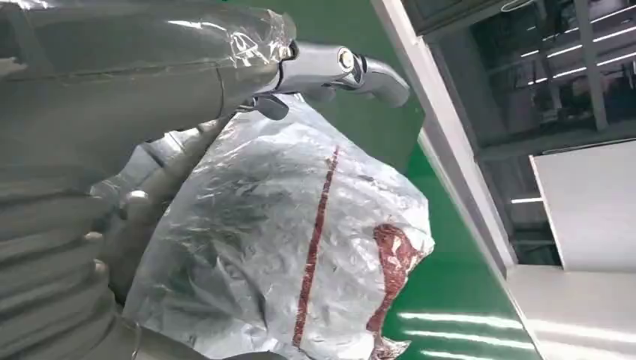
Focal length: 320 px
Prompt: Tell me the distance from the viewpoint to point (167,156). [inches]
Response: 8 inches

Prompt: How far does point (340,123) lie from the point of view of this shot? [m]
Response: 0.42 metres

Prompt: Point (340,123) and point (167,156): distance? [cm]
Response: 25 centimetres

